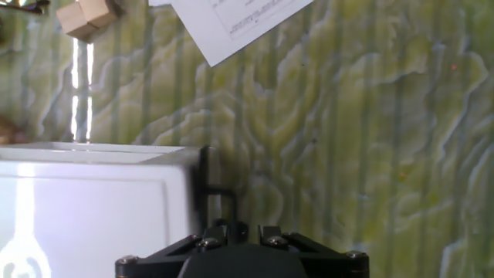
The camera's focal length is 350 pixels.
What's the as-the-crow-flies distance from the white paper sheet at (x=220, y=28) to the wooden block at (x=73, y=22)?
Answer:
173 mm
